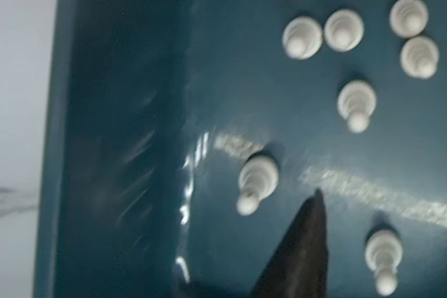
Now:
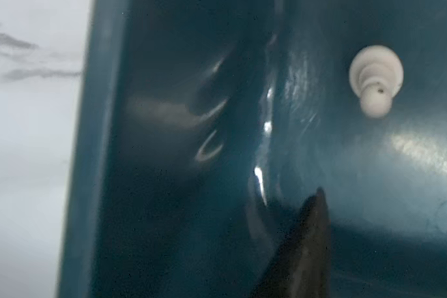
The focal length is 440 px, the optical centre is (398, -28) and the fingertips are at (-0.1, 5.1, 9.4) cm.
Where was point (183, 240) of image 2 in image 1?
out of view
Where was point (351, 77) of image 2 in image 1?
[240, 183]
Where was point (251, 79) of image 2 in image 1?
[168, 194]
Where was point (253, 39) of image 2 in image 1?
[166, 165]
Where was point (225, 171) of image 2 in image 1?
[153, 264]
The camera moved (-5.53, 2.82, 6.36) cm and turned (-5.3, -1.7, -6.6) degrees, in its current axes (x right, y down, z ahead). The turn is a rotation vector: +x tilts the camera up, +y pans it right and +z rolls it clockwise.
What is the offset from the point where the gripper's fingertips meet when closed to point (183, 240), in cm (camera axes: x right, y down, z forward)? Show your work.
Same point in image 1: out of view, so can't triangulate
Estimated depth ~ 10.3 cm
Right of the camera ~ -5.1 cm
Down from the camera ~ 5.9 cm
From the fingertips = (right, down, depth) - fingertips = (-5.1, 5.9, 10.3) - (-0.1, 5.1, 9.4) = (-5.0, 0.8, 0.9) cm
Between the fingers? maybe
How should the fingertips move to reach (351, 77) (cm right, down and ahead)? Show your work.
Same point in image 1: (240, 183)
Lens distortion: small
With the camera's turn undone = (240, 183) rotated by (5.3, 1.7, 6.6) degrees = (240, 116)
Parallax in x = 240 - 351 = -111 px
Pixels from centre = 240 - 398 = -158 px
Depth = (focal length * move right - pixels from centre * move ahead) / parallax = (440 * (-5.53) - (-158) * 6.36) / (-111) = (-2433.2 - (-1004.88)) / (-111) = -1428.32 / (-111) = 12.9 cm
Right of the camera ~ -1.4 cm
Down from the camera ~ 2.9 cm
From the fingertips = (right, down, depth) - fingertips = (-1.4, 2.9, 12.9) - (-0.1, 5.1, 9.4) = (-1.3, -2.2, 3.5) cm
Between the fingers? no
